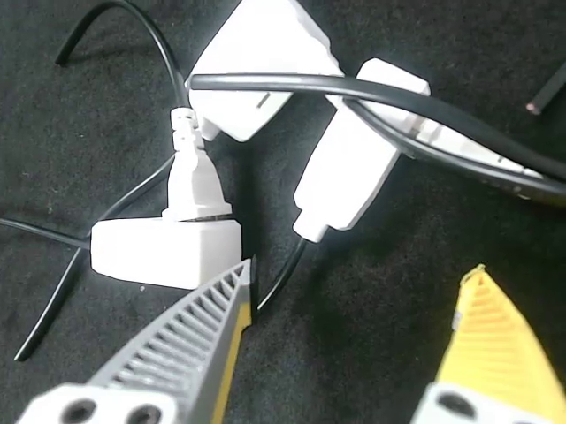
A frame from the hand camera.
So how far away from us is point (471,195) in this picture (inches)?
5.1
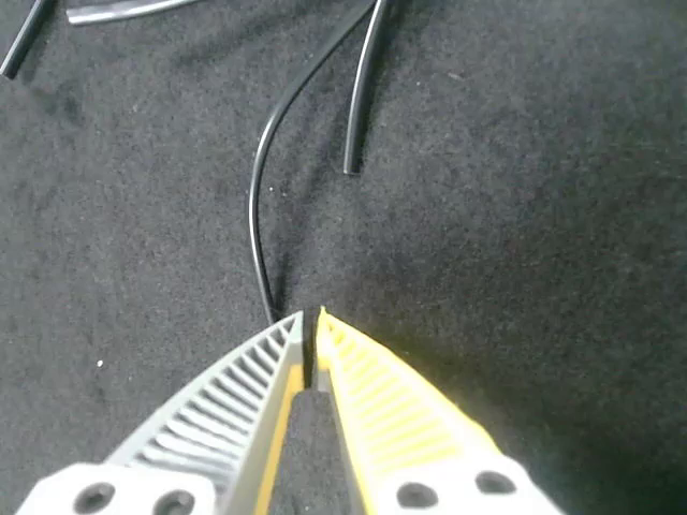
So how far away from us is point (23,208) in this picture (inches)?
7.4
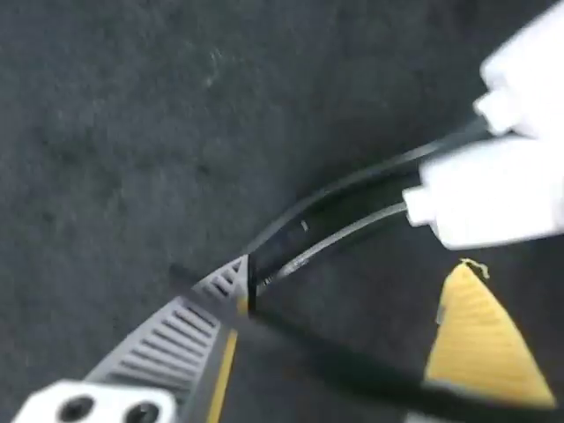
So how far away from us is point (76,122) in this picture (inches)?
5.9
